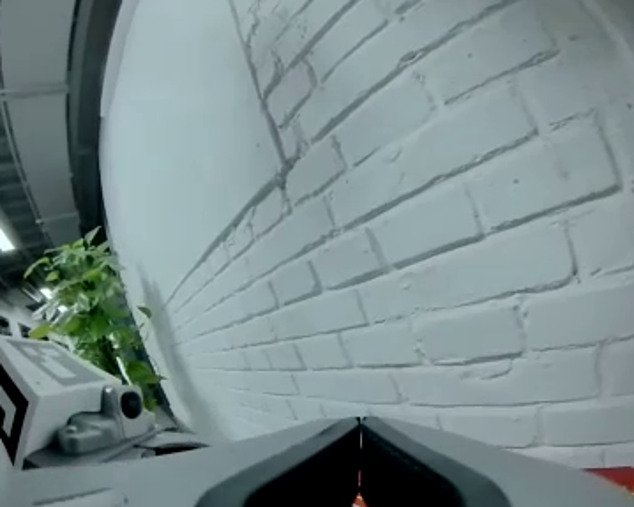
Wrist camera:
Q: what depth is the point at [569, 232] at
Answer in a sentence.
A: The estimated depth of the point at [569, 232] from the camera is 15.3cm.
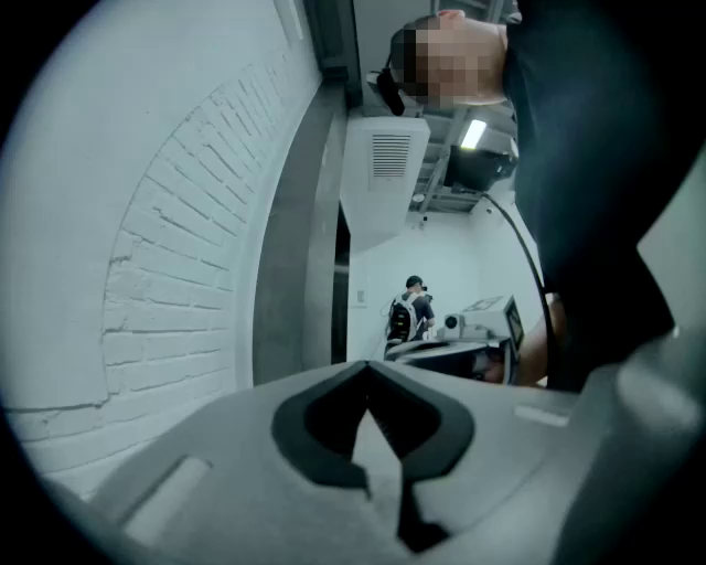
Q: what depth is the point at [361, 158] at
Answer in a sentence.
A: The estimated depth of the point at [361, 158] from the camera is 162.8cm.
